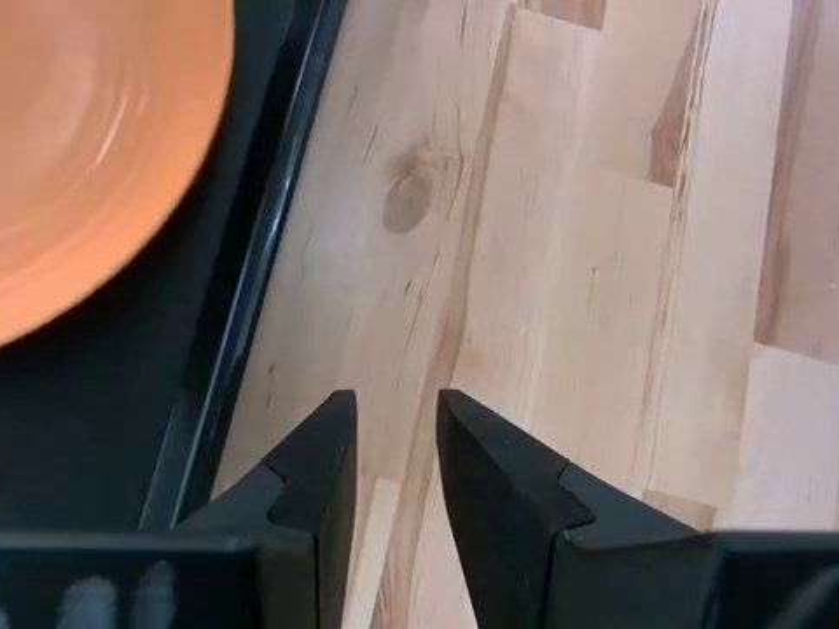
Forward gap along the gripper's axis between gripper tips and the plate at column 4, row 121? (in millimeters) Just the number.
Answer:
124
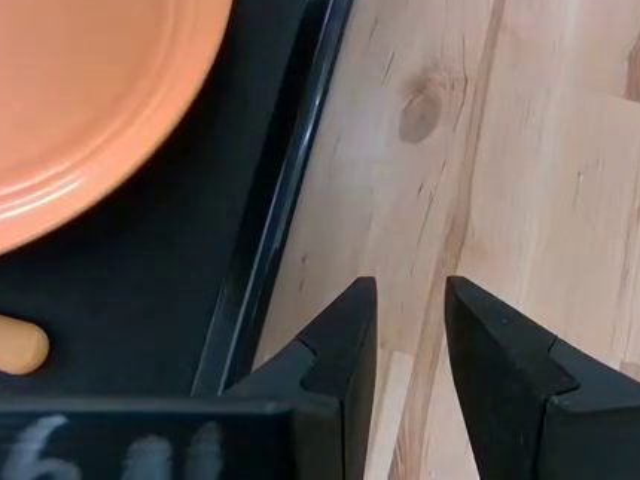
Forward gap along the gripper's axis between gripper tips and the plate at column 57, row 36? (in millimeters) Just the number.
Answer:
126
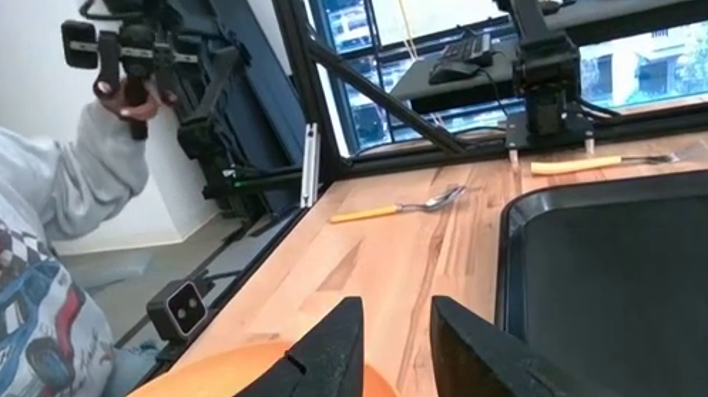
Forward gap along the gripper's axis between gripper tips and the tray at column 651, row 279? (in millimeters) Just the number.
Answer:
248
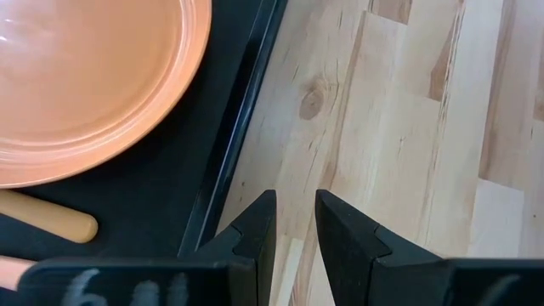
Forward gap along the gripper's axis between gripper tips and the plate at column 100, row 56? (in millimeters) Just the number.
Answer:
128
